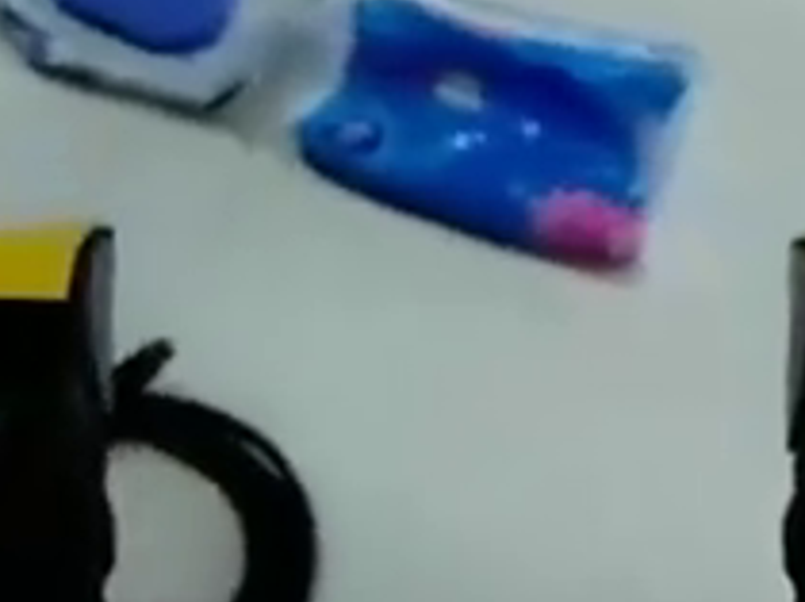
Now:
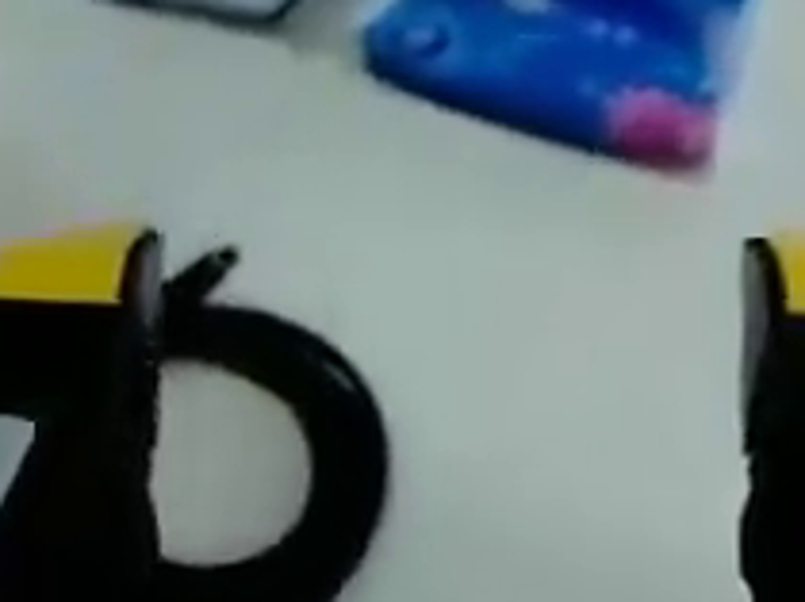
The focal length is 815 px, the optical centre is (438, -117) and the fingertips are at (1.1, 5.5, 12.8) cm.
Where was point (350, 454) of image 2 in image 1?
[281, 537]
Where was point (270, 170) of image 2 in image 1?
[208, 262]
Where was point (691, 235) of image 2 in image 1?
[619, 334]
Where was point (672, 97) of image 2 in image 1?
[601, 200]
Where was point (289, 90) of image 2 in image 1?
[227, 181]
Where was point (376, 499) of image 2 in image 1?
[308, 580]
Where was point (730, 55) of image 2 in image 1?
[660, 157]
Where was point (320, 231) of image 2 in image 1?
[257, 322]
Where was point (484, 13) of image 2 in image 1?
[418, 110]
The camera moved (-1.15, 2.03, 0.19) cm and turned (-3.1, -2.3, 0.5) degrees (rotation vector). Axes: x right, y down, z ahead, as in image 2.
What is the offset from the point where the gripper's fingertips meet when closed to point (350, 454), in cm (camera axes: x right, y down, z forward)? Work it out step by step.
Same point in image 1: (281, 537)
Lens distortion: too large to triangulate
Estimated depth ≈ 17.2 cm
Right of the camera ≈ -2.3 cm
Down from the camera ≈ 14.8 cm
From the fingertips = (right, down, depth) - fingertips = (-2.3, 14.8, 17.2) - (1.1, 5.5, 12.8) = (-3.4, 9.3, 4.4) cm
Between the fingers? no
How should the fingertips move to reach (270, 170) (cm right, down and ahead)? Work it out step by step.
Same point in image 1: (208, 262)
Lens distortion: too large to triangulate
Estimated depth ≈ 26.2 cm
Right of the camera ≈ -5.7 cm
Down from the camera ≈ 9.8 cm
From the fingertips = (right, down, depth) - fingertips = (-5.7, 9.8, 26.2) - (1.1, 5.5, 12.8) = (-6.8, 4.3, 13.4) cm
Between the fingers? no
